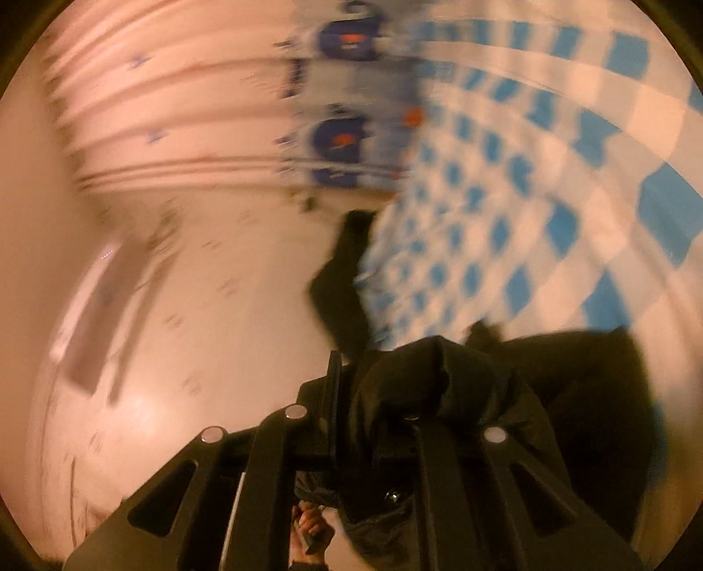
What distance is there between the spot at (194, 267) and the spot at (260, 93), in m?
Approx. 1.013 m

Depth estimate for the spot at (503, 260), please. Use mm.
Approx. 331 mm

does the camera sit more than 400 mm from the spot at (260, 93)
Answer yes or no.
Yes

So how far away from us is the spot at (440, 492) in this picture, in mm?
Approx. 50 mm

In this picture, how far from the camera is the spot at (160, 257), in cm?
Approx. 135.8 cm

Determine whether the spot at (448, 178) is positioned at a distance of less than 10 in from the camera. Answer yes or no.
No

